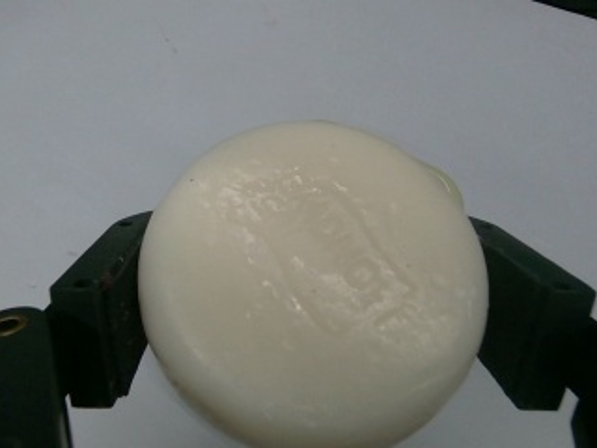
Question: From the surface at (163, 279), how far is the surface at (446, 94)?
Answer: around 229 mm

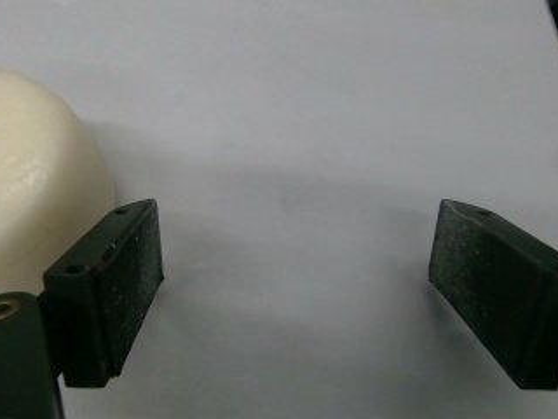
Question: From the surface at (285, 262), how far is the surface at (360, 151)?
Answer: around 48 mm

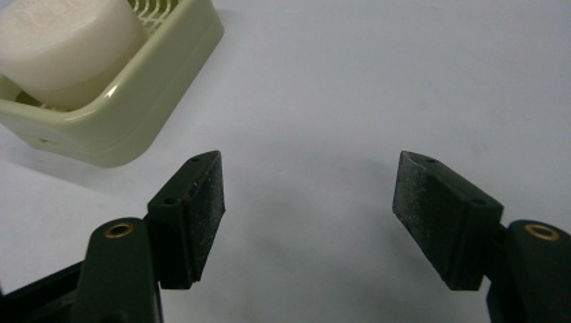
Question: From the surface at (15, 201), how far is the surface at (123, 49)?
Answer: around 94 mm

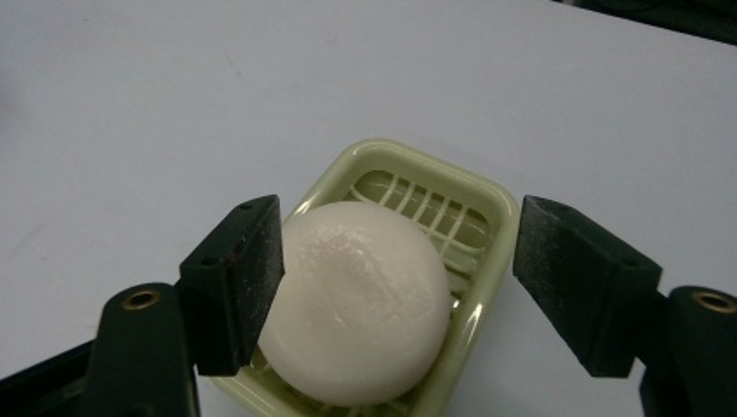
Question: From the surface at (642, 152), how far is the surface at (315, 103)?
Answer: around 189 mm

